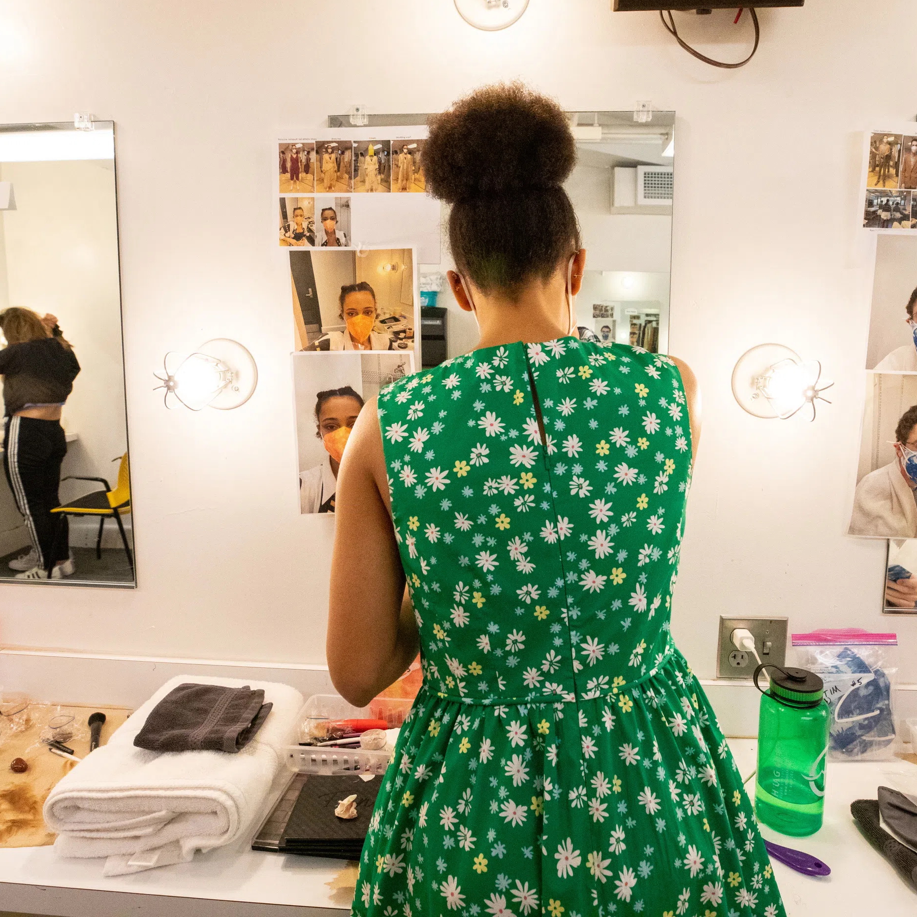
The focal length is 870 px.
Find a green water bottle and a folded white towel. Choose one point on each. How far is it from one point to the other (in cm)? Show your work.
Green water bottle: pixel (791, 750), depth: about 106.0 cm
Folded white towel: pixel (171, 790), depth: about 98.6 cm
Offset in the image plane: about 72.8 cm
Depth offset = 106.0 - 98.6 = 7.4 cm
Distance = sqrt(offset in the image plane^2 + depth offset^2) = sqrt(72.8^2 + 7.4^2) = 73.2 cm
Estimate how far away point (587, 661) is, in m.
0.752
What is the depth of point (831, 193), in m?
1.151
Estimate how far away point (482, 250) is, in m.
0.768
